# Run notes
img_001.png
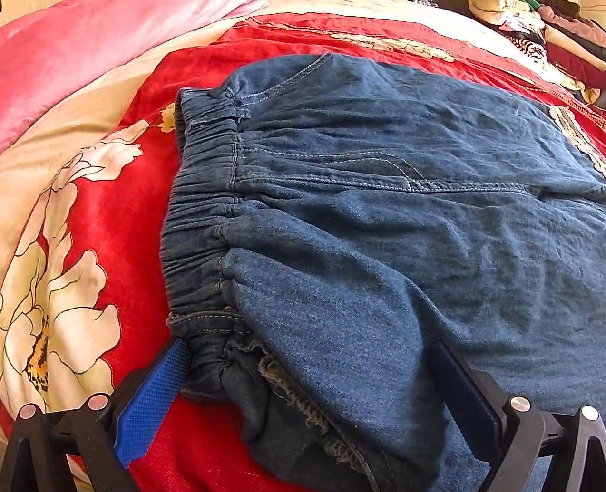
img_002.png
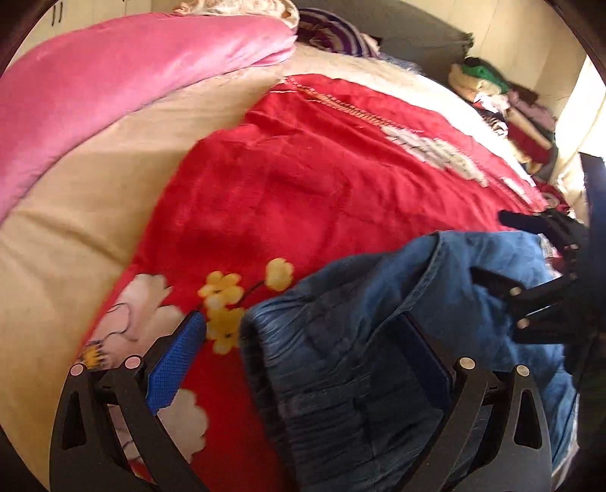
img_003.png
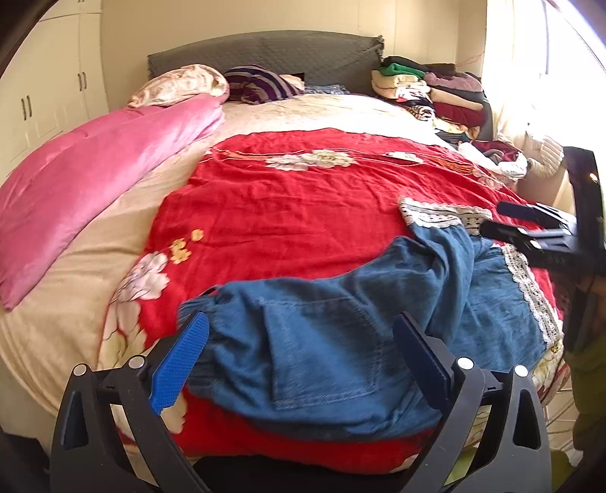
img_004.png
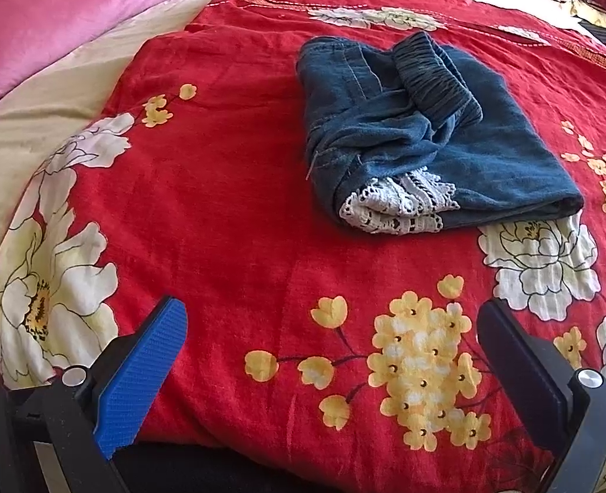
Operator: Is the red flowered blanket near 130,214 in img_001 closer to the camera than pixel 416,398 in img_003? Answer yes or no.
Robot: Yes.
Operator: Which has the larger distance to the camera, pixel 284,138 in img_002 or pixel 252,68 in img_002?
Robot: Pixel 252,68 in img_002.
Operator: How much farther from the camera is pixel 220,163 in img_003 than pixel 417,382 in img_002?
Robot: 39.1 centimeters.
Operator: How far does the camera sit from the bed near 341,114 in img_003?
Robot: 95.9 centimeters.
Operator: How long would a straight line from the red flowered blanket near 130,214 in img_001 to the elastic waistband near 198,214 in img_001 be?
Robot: 5.4 centimeters.
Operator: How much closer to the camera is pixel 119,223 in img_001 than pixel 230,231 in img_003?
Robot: 19.3 centimeters.
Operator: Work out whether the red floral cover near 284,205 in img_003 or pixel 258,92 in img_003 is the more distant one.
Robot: Pixel 258,92 in img_003.
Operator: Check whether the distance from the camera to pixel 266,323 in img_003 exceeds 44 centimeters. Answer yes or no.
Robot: No.
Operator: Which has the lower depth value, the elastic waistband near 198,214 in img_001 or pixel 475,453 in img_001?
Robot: Pixel 475,453 in img_001.
